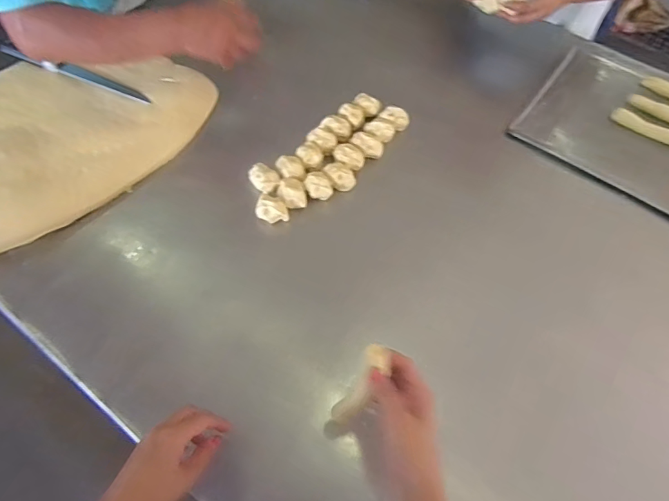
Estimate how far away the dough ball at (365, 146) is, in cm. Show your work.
Edges: (351, 136), (382, 154)
Actual size ≈ 6.5 cm
Size in the image = √((382 − 351)² + (154 − 136)²) = 36 px
Focal length ≈ 430 px
Depth = focal length × actual size / size in the image = 430 × 6.5 / 36 = 77.6 cm
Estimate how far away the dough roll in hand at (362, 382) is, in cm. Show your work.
Edges: (383, 345), (339, 423)
Actual size ≈ 10.1 cm
Size in the image = √((383 − 339)² + (423 − 345)²) = 90 px
Depth = focal length × actual size / size in the image = 430 × 10.1 / 90 = 48.3 cm
